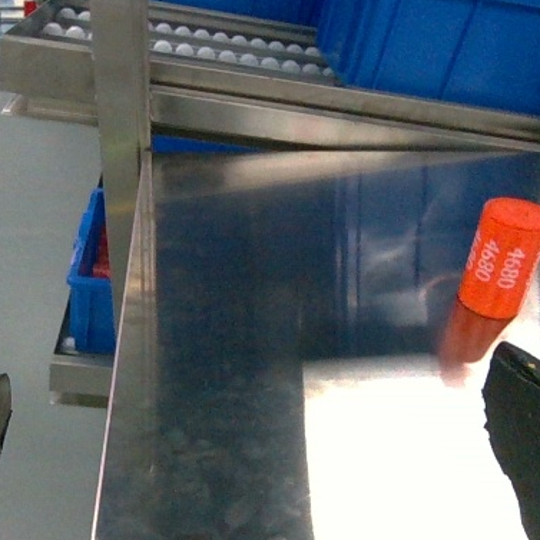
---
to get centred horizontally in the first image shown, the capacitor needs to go left.
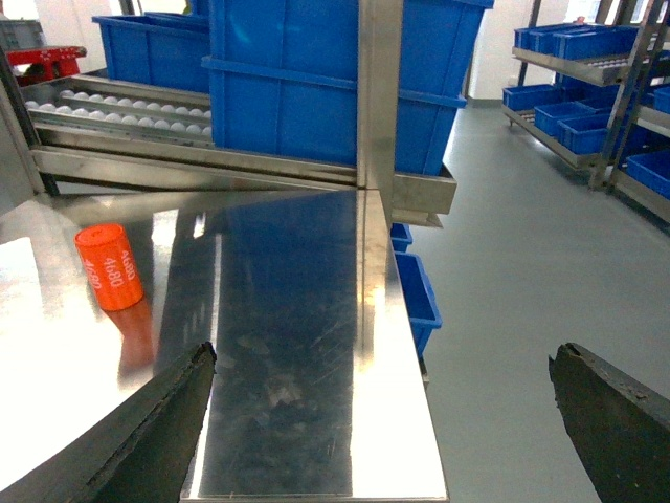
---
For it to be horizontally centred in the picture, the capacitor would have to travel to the right.
